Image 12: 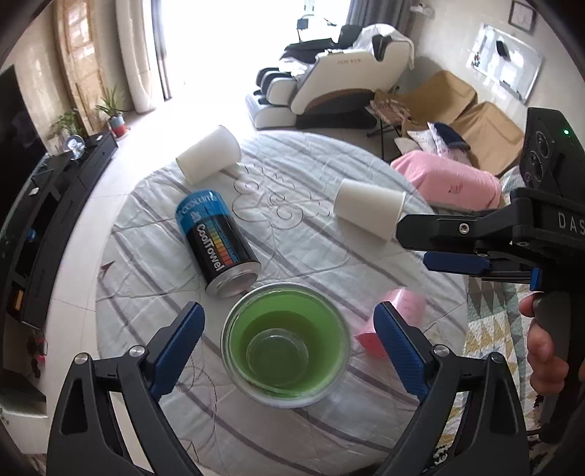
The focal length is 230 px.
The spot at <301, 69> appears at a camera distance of one hundred thirty-eight centimetres.
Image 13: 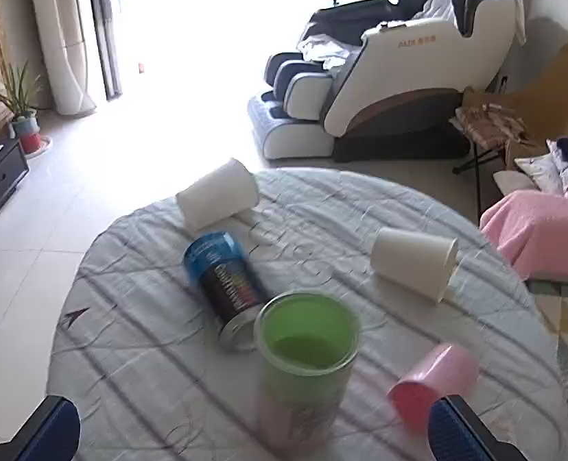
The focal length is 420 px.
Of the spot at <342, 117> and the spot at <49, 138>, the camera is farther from the spot at <49, 138>.
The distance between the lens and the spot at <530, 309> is forty-six centimetres.
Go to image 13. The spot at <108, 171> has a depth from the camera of one hundred ninety-five centimetres.
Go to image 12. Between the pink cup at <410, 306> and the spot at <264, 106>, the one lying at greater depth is the spot at <264, 106>.
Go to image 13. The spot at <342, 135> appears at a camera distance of one hundred ninety-five centimetres.
